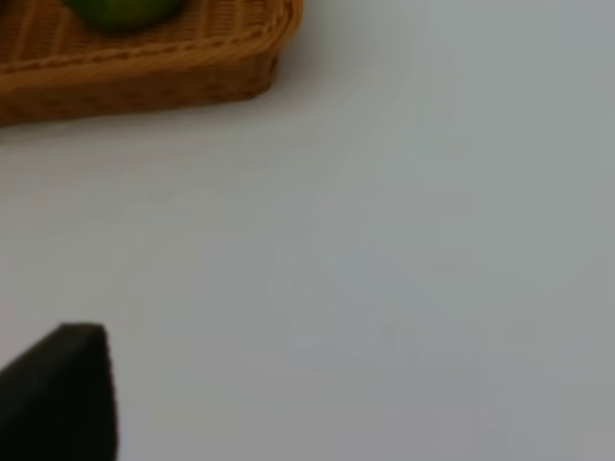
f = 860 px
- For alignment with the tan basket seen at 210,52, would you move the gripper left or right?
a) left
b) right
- a) left
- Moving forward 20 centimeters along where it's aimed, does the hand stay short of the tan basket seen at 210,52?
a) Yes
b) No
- a) Yes
